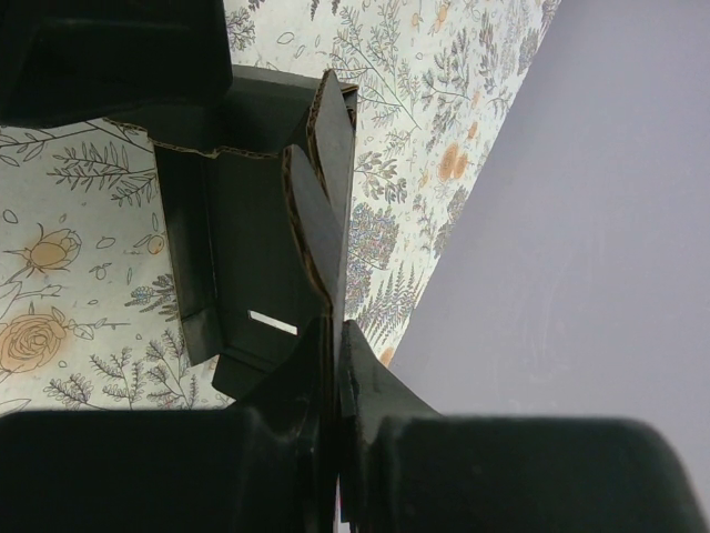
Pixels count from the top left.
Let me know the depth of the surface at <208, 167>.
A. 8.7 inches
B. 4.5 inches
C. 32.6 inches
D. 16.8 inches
A
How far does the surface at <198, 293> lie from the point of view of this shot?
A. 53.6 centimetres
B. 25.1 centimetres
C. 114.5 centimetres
B
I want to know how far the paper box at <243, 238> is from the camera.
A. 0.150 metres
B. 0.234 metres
B
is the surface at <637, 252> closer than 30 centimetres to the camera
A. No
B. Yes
A
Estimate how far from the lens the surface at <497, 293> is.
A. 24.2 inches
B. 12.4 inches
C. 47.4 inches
A
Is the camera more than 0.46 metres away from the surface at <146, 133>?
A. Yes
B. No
B
